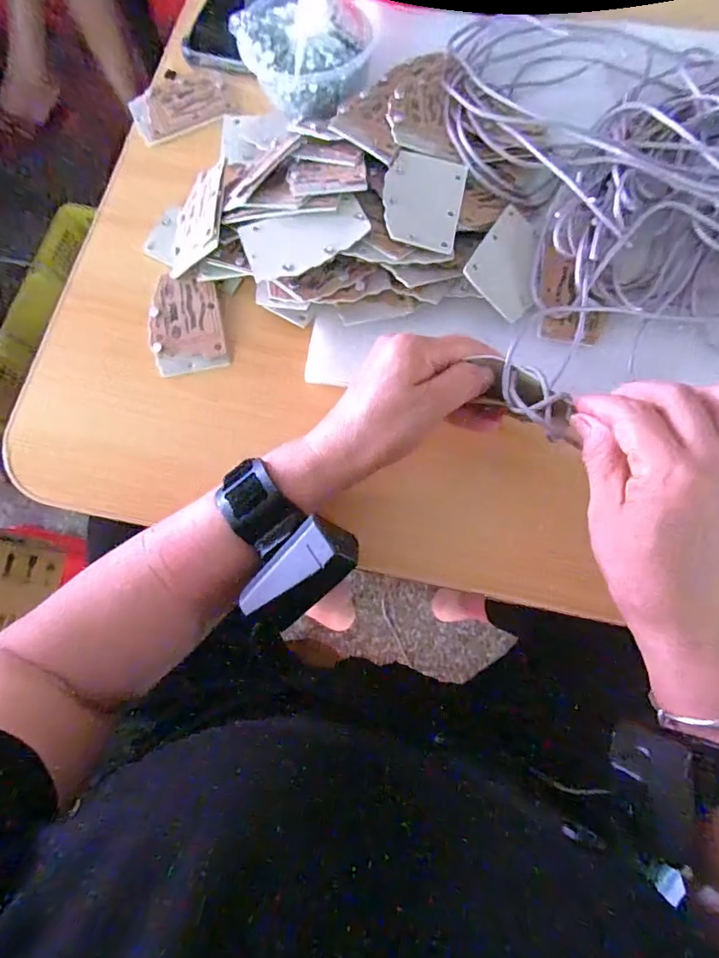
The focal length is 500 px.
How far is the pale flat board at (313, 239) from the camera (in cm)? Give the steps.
Endpoints: (246, 257), (370, 225)
Physical size ≈ 8.7 cm
Apparent size = √((370 - 246)² + (257 - 225)²) = 128 px
Distance from the camera = focal length · physical size / apparent size = 500 · 8.7 / 128 = 34.0 cm
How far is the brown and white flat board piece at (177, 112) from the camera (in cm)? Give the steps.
Endpoints: (133, 125), (231, 85)
Physical size ≈ 9.2 cm
Apparent size = √((231 - 133)² + (125 - 85)²) = 106 px
Distance from the camera = focal length · physical size / apparent size = 500 · 9.2 / 106 = 43.4 cm
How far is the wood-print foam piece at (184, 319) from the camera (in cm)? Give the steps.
Endpoints: (189, 276), (188, 374)
Physical size ≈ 7.3 cm
Apparent size = √((189 - 188)² + (374 - 276)²) = 98 px
Distance from the camera = focal length · physical size / apparent size = 500 · 7.3 / 98 = 37.2 cm
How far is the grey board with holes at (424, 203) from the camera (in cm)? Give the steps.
Endpoints: (429, 155), (412, 246)
Physical size ≈ 6.5 cm
Apparent size = √((429 - 412)² + (246 - 155)²) = 93 px
Distance from the camera = focal length · physical size / apparent size = 500 · 6.5 / 93 = 34.9 cm
